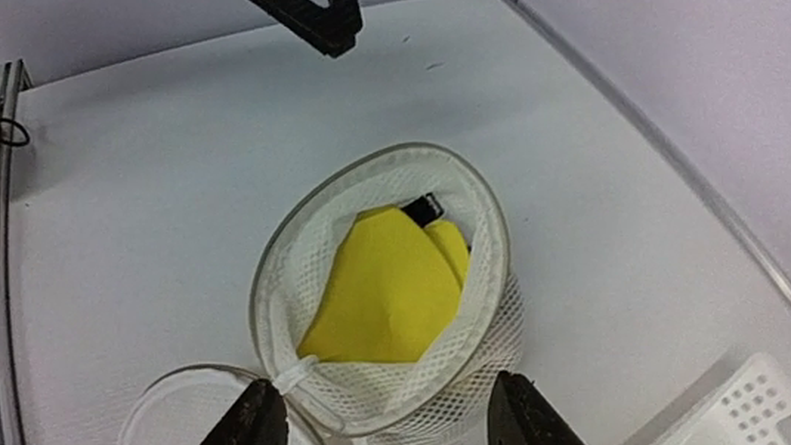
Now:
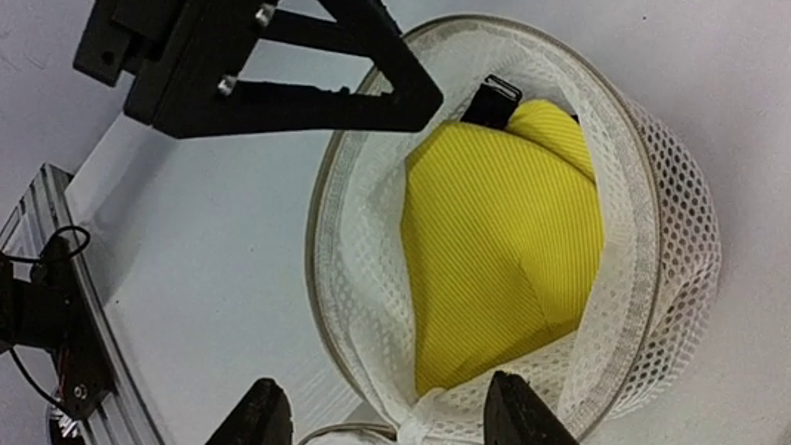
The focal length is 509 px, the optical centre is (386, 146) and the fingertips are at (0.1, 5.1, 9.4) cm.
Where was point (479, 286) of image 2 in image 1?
[360, 313]
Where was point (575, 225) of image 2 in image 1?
[437, 304]
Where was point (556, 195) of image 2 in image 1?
[434, 282]
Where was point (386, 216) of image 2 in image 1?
[334, 239]
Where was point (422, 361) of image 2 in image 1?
[306, 340]
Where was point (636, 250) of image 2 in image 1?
[474, 325]
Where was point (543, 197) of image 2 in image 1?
[426, 279]
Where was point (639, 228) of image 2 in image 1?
[481, 315]
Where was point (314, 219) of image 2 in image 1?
[292, 215]
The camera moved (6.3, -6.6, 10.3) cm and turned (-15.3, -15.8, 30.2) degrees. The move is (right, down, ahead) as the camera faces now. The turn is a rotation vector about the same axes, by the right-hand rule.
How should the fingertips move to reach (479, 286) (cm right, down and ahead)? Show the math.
Match in image 1: (360, 313)
Lens distortion: small
Corrected for the turn = (360, 313) rotated by (15.3, 15.8, -30.2) degrees = (548, 135)
Parallax in y = 135 - 286 = -151 px
Pixels from centre = 135 - 146 = -11 px
Depth = (focal length × move down - pixels from centre × move ahead) / parallax = (509 × (-6.6) - (-11) × 10.3) / (-151) = (-3359.4 - (-113.3)) / (-151) = -3246.1 / (-151) = 21.5 cm
Right of the camera ≈ 4.1 cm
Down from the camera ≈ 6.2 cm
From the fingertips = (right, down, depth) - fingertips = (4.1, 6.2, 21.5) - (0.1, 5.1, 9.4) = (4.0, 1.1, 12.1) cm
Between the fingers? no
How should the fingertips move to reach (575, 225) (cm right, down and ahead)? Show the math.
Match in image 1: (437, 304)
Lens distortion: small
Corrected for the turn = (437, 304) rotated by (15.3, 15.8, -30.2) degrees = (619, 89)
Parallax in y = 89 - 225 = -136 px
Pixels from centre = 89 - 146 = -57 px
Depth = (focal length × move down - pixels from centre × move ahead) / parallax = (509 × (-6.6) - (-57) × 10.3) / (-136) = (-3359.4 - (-587.1)) / (-136) = -2772.3 / (-136) = 20.4 cm
Right of the camera ≈ 8.0 cm
Down from the camera ≈ 3.4 cm
From the fingertips = (right, down, depth) - fingertips = (8.0, 3.4, 20.4) - (0.1, 5.1, 9.4) = (7.9, -1.7, 11.0) cm
Between the fingers? no
